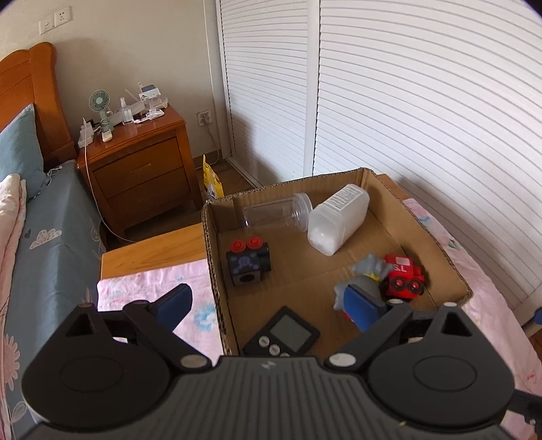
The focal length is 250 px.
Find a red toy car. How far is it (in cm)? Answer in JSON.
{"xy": [405, 278], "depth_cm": 25.5}
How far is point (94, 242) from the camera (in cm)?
74.7
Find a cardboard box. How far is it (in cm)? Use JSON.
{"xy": [301, 278], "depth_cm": 30.2}
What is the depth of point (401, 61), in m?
0.38
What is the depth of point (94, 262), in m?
0.68
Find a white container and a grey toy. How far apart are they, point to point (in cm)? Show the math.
White container: pixel (335, 219), depth ≈ 28.8 cm
Grey toy: pixel (369, 271), depth ≈ 25.1 cm
Difference in the image plane ≈ 6.3 cm
Depth difference = 28.8 - 25.1 = 3.7 cm
Total distance = √(difference in the image plane² + depth difference²) = √(6.3² + 3.7²) = 7.3 cm
